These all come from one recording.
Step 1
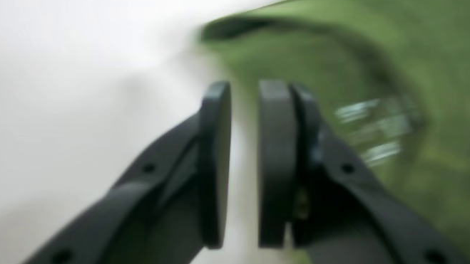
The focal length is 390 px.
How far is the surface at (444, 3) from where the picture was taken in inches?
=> 8.3 in
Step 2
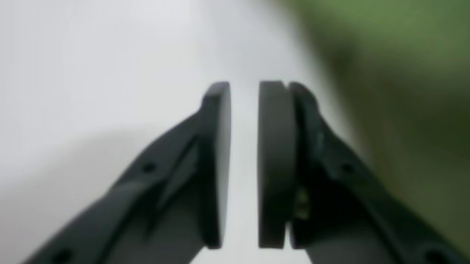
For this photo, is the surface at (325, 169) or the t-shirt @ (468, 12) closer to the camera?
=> the surface at (325, 169)
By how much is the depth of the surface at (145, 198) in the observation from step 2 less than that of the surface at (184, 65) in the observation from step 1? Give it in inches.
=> 6.3 in
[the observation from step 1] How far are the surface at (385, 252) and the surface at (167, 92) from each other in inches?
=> 7.5 in
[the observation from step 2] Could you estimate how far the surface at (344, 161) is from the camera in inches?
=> 3.4 in
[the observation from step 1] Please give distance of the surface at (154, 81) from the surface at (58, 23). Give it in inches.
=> 3.0 in
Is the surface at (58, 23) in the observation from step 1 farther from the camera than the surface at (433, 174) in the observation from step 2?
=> yes
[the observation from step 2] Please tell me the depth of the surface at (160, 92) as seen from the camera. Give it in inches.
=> 8.1 in
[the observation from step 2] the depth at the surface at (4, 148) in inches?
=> 10.0 in
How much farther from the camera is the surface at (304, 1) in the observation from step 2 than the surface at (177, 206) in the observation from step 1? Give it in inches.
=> 3.3 in
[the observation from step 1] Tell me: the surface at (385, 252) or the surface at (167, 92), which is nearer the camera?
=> the surface at (385, 252)
